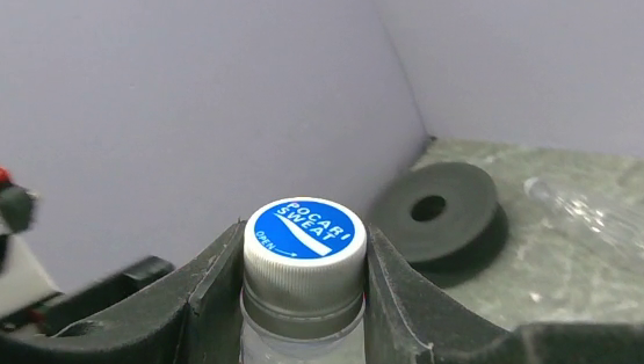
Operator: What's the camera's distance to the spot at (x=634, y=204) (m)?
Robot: 0.654 meters, roughly.
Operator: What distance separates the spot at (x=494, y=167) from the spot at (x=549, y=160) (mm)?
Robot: My estimate is 85 millimeters.
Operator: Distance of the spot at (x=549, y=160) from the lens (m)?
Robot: 0.787 meters.
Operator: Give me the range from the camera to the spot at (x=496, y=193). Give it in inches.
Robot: Roughly 27.3 inches from the viewpoint.
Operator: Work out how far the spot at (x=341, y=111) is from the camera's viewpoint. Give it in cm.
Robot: I'd estimate 84.7 centimeters.
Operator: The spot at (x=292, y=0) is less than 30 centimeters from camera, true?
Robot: no
